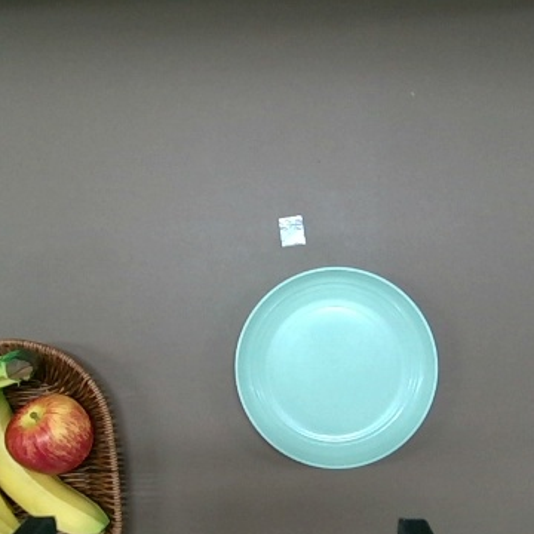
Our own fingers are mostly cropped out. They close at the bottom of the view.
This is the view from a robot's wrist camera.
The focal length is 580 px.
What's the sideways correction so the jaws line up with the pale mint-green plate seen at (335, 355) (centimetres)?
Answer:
right: 8.0cm
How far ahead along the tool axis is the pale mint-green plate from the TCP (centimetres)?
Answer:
41.6cm
